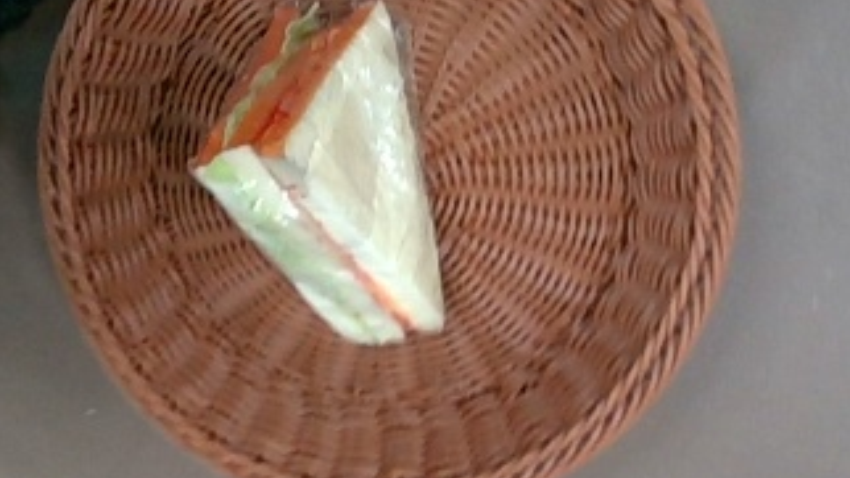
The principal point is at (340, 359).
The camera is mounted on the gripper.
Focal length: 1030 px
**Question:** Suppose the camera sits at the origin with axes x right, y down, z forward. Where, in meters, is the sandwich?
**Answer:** (-0.009, -0.069, 0.355)

